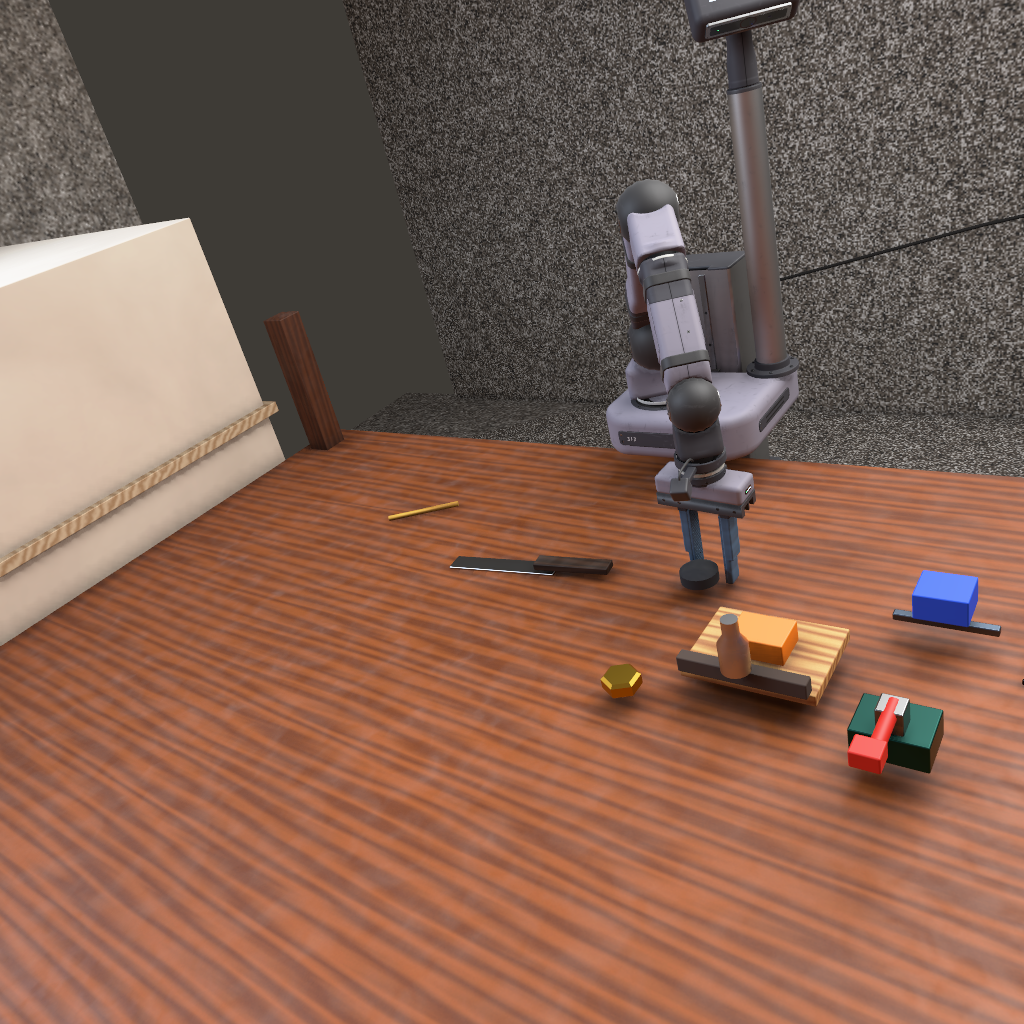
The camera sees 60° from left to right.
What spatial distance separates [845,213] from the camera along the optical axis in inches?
123.71

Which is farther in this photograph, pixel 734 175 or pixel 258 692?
pixel 734 175

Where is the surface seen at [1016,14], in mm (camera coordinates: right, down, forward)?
(1471, -1451, 2593)

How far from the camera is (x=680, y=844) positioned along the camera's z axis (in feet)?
3.05

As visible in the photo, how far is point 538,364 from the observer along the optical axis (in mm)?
4283

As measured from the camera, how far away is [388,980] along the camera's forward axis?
87.3cm

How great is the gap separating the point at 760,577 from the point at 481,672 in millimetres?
430

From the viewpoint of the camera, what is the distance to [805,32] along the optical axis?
9.582 ft

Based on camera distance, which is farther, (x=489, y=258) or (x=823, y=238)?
(x=489, y=258)

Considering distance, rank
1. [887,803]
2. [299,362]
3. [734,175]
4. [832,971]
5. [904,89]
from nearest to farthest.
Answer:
[832,971] < [887,803] < [299,362] < [904,89] < [734,175]

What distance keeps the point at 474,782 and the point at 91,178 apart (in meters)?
2.64

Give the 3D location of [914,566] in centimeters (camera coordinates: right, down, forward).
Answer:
(56.1, 7.6, 124.0)

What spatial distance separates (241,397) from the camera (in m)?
2.05

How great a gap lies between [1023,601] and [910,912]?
49.6 cm

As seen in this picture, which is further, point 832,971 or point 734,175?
point 734,175

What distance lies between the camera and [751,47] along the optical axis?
1.32m

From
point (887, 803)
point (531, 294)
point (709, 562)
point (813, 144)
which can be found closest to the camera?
point (887, 803)

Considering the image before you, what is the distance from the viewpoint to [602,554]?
145.7 cm

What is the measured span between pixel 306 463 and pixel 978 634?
1.50 meters

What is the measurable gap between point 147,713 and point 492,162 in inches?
122.45

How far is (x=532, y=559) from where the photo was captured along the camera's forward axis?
1.49m

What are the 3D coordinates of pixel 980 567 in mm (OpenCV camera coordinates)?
(635, 75, 1205)

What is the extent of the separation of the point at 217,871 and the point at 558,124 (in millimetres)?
3259
